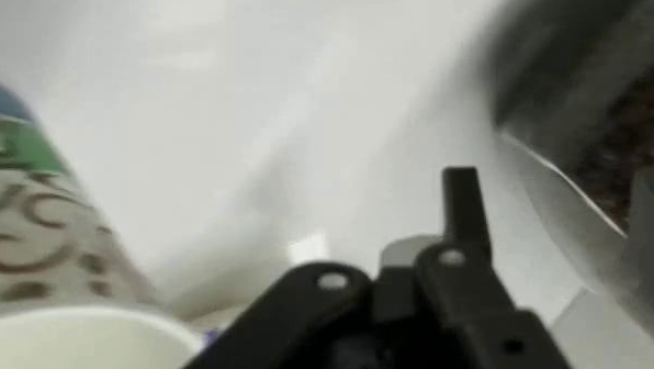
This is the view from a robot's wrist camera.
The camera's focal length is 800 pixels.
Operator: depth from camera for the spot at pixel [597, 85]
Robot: Roughly 11.5 in
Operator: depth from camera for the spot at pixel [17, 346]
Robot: Roughly 6.6 in
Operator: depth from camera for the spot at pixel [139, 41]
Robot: Roughly 10.2 in
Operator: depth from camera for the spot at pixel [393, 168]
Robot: Roughly 13.9 in
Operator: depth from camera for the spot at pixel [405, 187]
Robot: Roughly 14.4 in
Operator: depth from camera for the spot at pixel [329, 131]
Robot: Roughly 12.6 in
